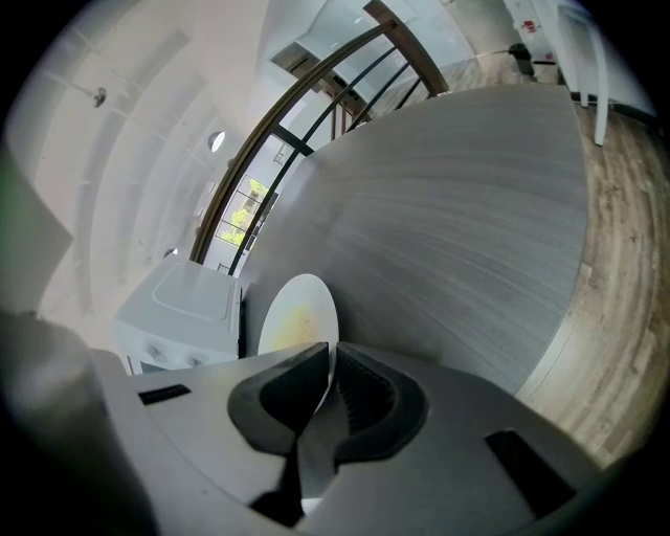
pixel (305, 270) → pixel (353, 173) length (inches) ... 6.6
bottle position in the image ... No bottle in this image
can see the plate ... Yep
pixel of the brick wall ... Not visible
